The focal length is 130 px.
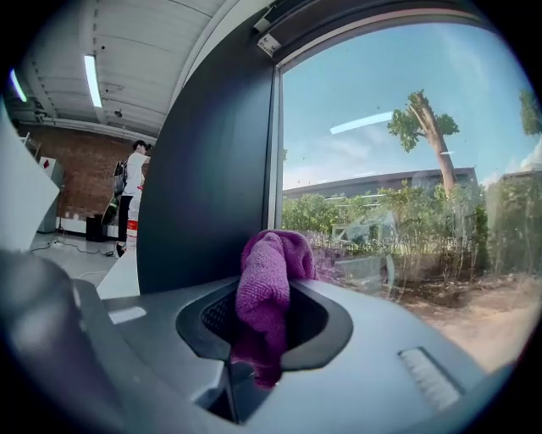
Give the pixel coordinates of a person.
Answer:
[134, 182]

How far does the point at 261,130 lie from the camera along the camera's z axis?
150 millimetres

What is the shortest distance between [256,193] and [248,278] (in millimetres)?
92

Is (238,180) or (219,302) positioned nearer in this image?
(219,302)

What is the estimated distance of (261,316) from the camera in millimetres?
66

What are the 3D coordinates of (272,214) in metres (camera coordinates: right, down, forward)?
(0.004, 0.001, 0.153)

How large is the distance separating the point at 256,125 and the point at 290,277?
0.172 meters

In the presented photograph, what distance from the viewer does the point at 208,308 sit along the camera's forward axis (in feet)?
0.178

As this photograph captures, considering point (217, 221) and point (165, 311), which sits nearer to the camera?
point (165, 311)

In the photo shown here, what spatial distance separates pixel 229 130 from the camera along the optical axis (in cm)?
11.8

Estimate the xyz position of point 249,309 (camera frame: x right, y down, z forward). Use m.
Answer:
(-0.012, 0.056, 0.065)

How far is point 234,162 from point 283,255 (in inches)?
3.94

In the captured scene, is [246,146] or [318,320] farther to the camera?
[246,146]

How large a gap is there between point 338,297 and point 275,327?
0.141 ft

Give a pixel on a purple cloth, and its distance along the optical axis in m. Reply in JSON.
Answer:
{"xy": [267, 280], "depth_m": 0.072}

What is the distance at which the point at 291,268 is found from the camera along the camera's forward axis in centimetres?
9.4

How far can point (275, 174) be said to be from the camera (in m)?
0.161

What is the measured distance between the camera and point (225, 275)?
116 millimetres

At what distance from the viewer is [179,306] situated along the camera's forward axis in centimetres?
4.6
